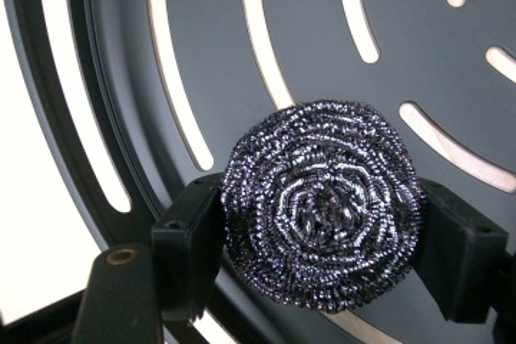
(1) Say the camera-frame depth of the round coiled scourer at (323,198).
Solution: 70 millimeters
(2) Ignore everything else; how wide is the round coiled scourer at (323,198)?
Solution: 48 millimeters
